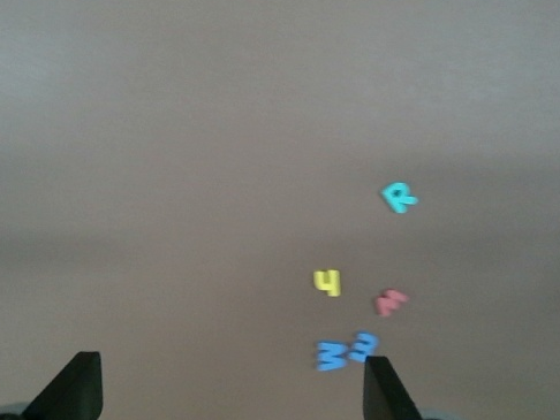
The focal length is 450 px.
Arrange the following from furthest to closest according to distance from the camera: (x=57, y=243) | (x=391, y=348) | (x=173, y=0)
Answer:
(x=391, y=348)
(x=57, y=243)
(x=173, y=0)

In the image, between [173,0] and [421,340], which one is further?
[421,340]

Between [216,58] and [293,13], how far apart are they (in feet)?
0.305

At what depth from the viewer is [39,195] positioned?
1.560ft

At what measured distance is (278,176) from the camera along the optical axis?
1.644 feet

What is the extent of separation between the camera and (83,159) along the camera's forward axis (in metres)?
0.472

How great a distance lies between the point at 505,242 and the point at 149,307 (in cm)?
43.5

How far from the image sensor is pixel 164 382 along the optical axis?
1.778 ft

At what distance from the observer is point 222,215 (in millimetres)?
504

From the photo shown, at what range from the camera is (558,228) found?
0.555 metres

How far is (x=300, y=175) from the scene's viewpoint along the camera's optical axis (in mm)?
504

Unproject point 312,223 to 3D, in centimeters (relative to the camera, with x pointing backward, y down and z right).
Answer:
(-51.8, 1.6, 3.7)

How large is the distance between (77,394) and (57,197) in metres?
0.402

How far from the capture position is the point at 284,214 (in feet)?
1.679

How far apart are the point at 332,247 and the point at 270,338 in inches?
5.33

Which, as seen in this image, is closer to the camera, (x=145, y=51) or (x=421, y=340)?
(x=145, y=51)

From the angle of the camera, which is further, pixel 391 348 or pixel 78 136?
pixel 391 348

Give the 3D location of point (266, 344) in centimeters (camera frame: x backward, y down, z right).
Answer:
(-54.5, 16.5, -1.7)

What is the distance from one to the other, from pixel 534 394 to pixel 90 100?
66.3cm

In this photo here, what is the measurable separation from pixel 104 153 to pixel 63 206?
0.247 ft

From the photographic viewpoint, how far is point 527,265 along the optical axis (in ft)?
1.841

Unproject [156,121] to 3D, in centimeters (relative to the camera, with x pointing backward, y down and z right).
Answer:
(-47.3, -9.5, -13.3)

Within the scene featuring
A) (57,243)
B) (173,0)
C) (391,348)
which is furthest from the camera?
(391,348)
